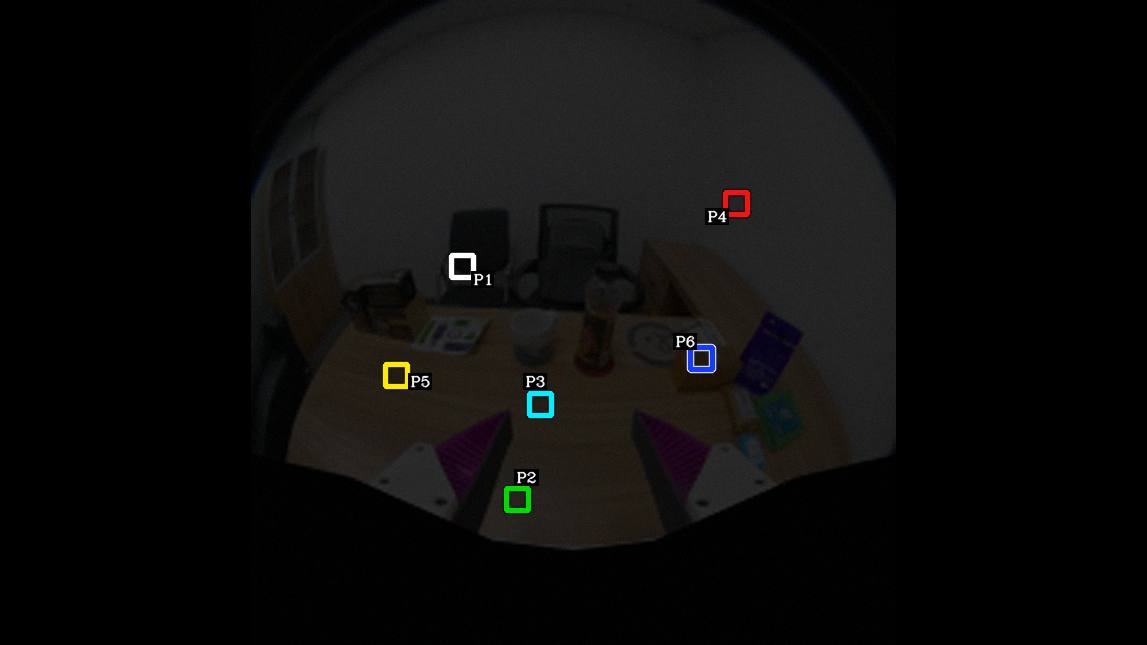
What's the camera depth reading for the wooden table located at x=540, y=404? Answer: 45.5 cm
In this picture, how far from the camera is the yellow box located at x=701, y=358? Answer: 47.6 cm
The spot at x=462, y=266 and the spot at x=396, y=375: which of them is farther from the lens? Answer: The spot at x=462, y=266
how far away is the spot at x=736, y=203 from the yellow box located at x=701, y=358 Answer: 114.0 cm
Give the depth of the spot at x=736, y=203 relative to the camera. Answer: 106.9 cm
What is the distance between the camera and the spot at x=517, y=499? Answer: 30.3 cm
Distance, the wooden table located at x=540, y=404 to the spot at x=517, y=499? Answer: 19.1 cm
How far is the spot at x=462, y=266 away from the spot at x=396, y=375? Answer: 111.5 cm
